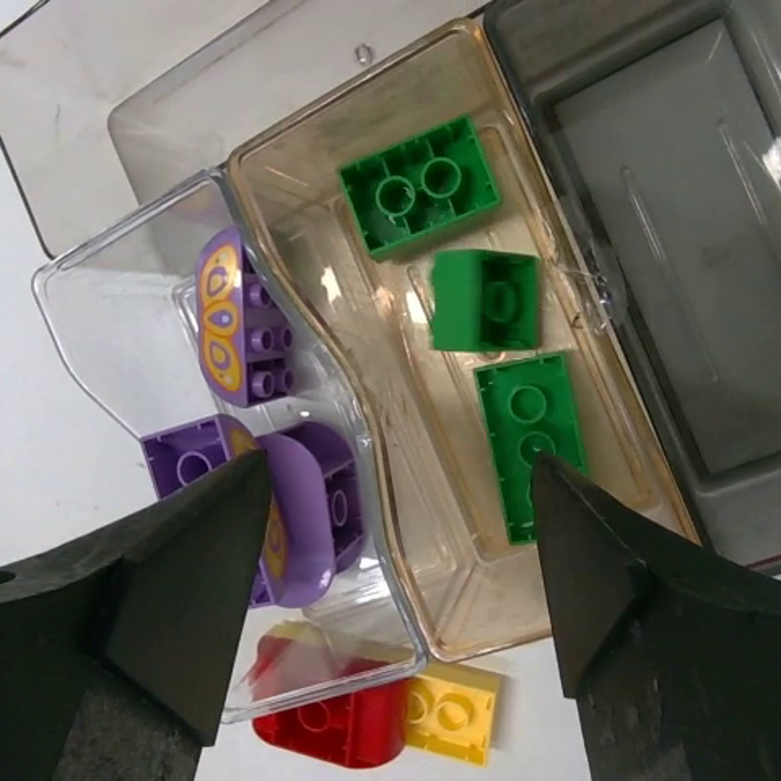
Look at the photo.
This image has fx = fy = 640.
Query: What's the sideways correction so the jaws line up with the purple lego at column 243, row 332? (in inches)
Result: Left by 2.3 in
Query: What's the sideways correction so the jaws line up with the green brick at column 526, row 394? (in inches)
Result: Right by 1.6 in
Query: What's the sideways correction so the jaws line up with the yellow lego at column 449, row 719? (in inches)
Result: Right by 0.6 in
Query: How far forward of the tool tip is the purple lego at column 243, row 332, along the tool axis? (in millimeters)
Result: 76 mm
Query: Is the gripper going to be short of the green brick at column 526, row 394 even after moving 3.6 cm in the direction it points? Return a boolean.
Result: True
